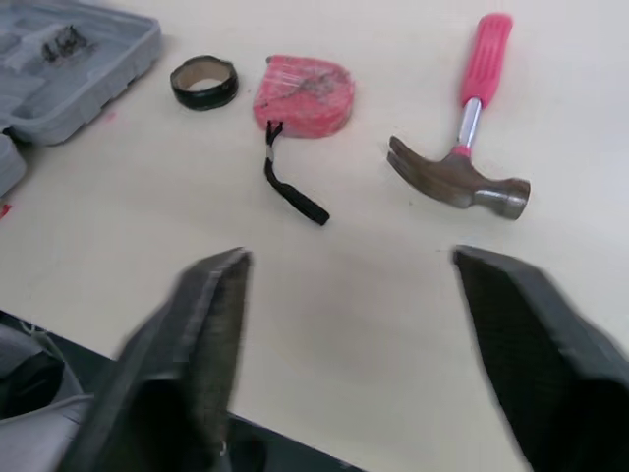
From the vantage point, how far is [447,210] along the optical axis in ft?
0.647

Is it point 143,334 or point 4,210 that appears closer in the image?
point 143,334

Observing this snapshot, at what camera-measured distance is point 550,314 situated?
0.065 metres

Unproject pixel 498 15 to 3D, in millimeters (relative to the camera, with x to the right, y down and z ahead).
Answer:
(125, -156, 261)

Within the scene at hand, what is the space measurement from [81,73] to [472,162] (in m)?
0.262

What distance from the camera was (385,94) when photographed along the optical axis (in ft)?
0.822

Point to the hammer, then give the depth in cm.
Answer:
[467, 147], 20.7 cm

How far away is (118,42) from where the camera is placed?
0.276 m

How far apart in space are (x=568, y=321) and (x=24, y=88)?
0.318 metres

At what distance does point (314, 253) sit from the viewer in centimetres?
18.4

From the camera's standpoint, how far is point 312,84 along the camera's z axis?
0.231 meters

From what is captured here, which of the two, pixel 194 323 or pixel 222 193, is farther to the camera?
pixel 222 193

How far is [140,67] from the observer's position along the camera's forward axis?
0.876ft

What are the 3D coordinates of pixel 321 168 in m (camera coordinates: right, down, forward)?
(0.003, -0.041, 0.218)

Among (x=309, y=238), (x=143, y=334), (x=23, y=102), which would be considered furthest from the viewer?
(x=23, y=102)

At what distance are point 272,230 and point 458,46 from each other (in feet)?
0.650

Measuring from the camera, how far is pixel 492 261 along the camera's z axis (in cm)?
8.6

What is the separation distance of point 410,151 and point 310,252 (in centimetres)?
7.8
